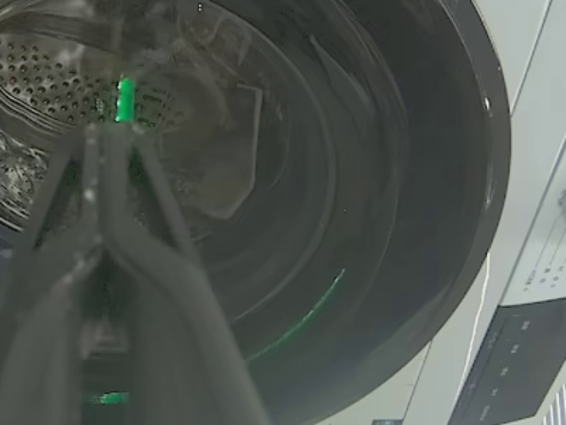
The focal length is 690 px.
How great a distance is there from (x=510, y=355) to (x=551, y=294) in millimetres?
79

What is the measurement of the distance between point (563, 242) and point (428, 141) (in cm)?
21.0

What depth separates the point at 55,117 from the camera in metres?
0.473

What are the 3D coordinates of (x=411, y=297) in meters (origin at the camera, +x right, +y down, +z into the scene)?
(0.081, 0.054, 0.503)

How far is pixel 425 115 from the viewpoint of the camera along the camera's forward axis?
429 millimetres

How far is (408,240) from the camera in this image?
483 mm

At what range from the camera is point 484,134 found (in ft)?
1.420

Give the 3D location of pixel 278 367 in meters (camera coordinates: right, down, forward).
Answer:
(-0.005, 0.110, 0.535)

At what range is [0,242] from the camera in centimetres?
52.5

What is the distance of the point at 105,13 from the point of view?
0.411 metres

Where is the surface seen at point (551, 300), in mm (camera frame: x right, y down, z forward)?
(216, 68, 653)

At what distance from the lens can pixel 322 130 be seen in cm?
45.3

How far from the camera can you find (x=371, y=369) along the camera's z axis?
0.530 meters

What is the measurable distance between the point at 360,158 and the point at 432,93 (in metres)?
0.063

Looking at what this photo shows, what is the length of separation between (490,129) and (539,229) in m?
0.176

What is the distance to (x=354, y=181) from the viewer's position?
46.8 centimetres
